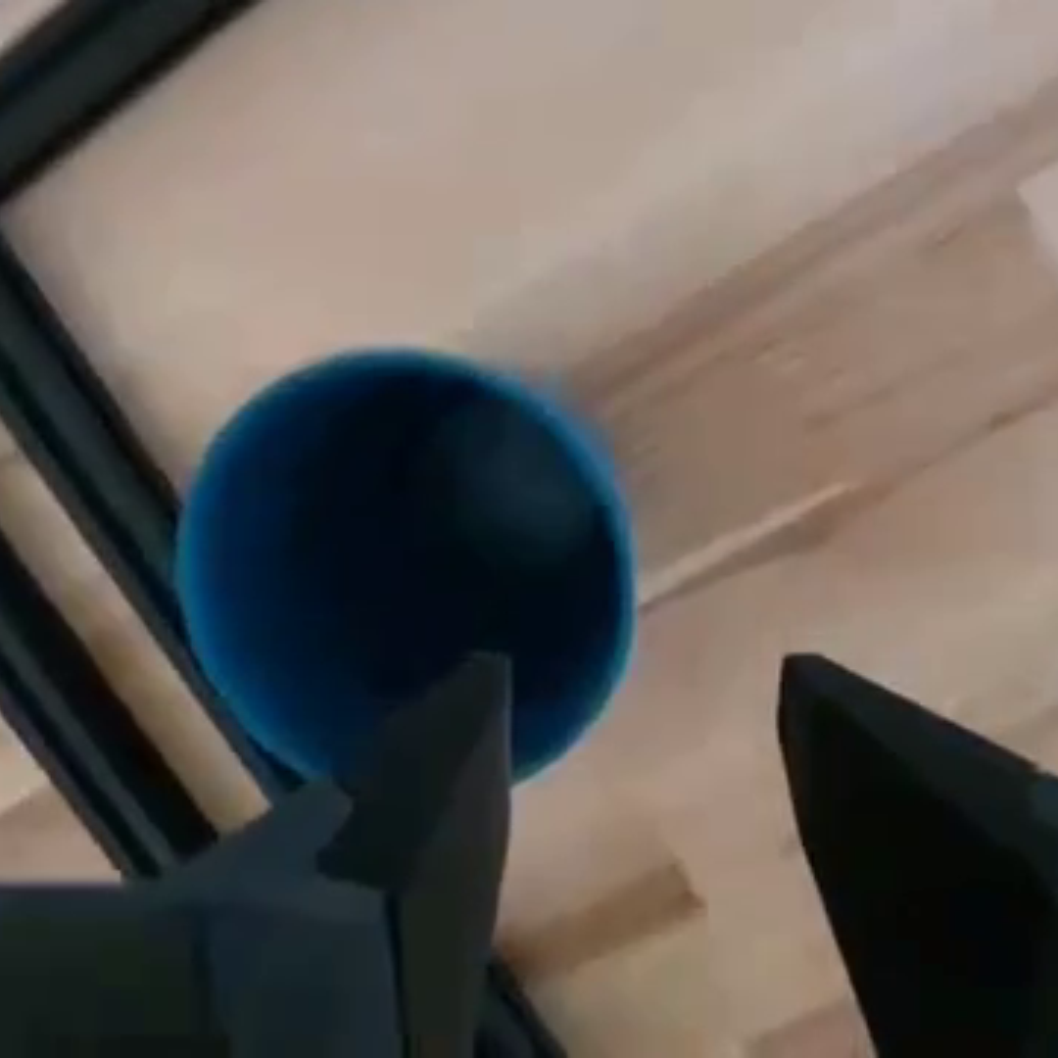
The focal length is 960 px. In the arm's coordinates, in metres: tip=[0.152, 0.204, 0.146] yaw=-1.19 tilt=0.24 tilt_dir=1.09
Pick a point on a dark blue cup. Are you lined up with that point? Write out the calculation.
Dark blue cup: at (401, 556)
Where the gripper would land: (701, 516)
Offset right in the picture ≈ -0.079 m
Offset up in the picture ≈ -0.009 m
Picture right, in the arm's axes = (cos(yaw), sin(yaw)) = (cos(-1.19), sin(-1.19)) = (0.372, -0.928)
Picture up, in the arm's axes = (-sin(yaw), cos(yaw)) = (0.928, 0.372)
Move = offset right * picture right + offset up * picture up = -0.079 * (0.372, -0.928) + (-0.009) * (0.928, 0.372) = (-0.038, 0.070) m
New position = tip + move = (0.152, 0.204) + (-0.038, 0.070) = (0.114, 0.274) m
Length of the move = sqrt((-0.038)^2 + 0.070^2) = 0.080 m
Lined up (within 0.02 m)? 0.080 >= 0.02, so no
